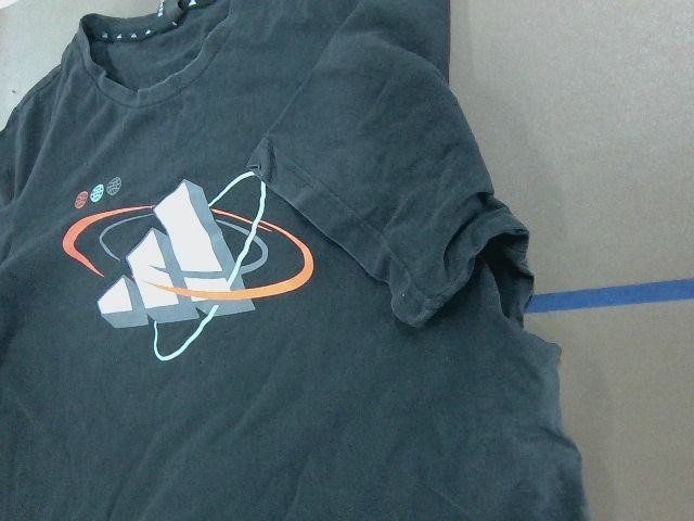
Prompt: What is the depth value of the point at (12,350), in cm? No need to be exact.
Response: 48 cm

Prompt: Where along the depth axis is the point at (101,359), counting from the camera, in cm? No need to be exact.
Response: 42 cm

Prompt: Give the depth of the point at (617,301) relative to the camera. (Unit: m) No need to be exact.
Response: 0.26 m

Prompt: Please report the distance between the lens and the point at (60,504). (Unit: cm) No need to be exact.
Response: 42 cm

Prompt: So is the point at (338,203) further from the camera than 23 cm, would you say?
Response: yes

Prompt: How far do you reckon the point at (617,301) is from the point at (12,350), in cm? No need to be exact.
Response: 52 cm

